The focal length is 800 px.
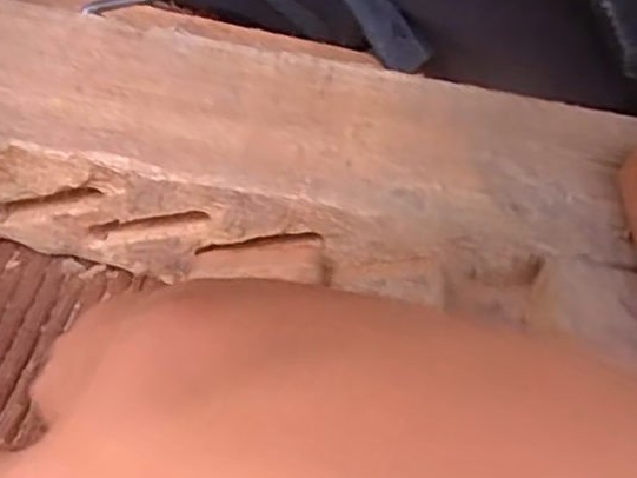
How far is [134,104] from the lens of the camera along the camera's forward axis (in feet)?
0.618

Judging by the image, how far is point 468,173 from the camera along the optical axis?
19.0 centimetres

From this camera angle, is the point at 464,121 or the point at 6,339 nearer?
the point at 6,339

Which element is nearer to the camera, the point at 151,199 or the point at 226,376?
the point at 226,376

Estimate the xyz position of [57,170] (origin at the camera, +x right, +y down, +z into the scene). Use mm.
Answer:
(-58, -15, 173)

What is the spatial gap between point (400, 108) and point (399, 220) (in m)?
0.042

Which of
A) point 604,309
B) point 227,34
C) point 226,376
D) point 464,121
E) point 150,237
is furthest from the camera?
point 227,34

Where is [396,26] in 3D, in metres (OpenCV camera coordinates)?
(0.020, -0.056, 0.216)

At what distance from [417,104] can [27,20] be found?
0.346 ft

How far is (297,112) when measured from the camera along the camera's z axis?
19.8cm

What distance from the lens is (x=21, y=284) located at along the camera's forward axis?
187mm

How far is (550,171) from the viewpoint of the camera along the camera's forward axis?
197 millimetres

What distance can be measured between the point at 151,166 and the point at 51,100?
3.3 centimetres

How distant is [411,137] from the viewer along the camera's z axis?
198 mm

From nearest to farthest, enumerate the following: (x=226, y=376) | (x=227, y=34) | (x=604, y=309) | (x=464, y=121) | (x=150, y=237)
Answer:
(x=226, y=376) < (x=604, y=309) < (x=150, y=237) < (x=464, y=121) < (x=227, y=34)

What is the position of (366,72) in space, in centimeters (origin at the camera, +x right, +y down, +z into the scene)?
(1.2, -4.4, 21.4)

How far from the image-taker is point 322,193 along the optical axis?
17.6 centimetres

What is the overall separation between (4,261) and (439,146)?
109 millimetres

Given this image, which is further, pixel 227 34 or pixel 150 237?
pixel 227 34

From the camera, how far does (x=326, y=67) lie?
0.213 metres

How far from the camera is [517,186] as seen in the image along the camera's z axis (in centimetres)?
18.9

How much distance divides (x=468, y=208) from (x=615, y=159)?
4.8 centimetres

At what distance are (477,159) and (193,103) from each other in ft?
0.226
